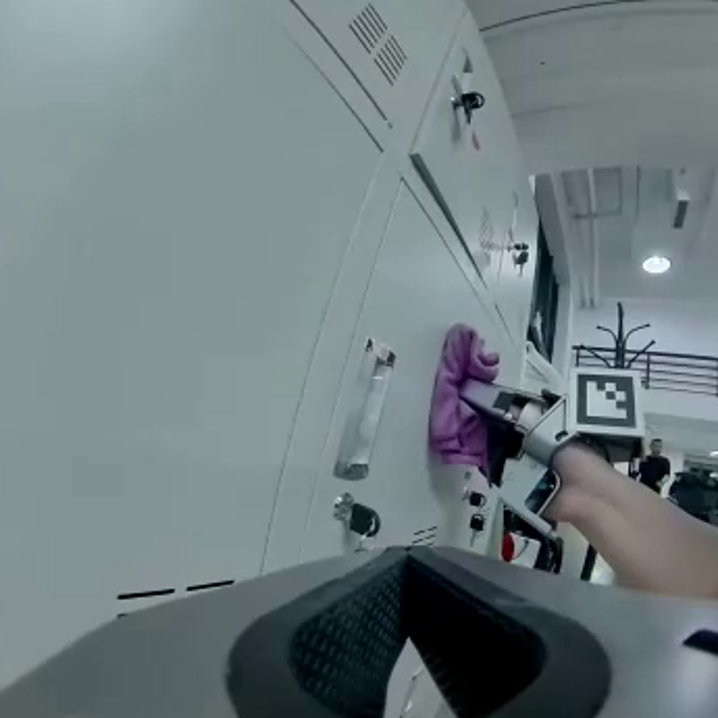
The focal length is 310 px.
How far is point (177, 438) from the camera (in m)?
0.125
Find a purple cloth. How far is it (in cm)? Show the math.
Pixel: (456, 431)
Endpoints: (455, 463), (472, 327)
Apparent size = sqrt((472 - 455)^2 + (463 - 327)^2) = 137 px
Physical size: about 15.8 cm
Depth = focal length * physical size / apparent size = 310 * 15.8 / 137 = 35.8 cm
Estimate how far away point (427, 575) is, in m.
0.091
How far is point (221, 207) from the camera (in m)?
0.126
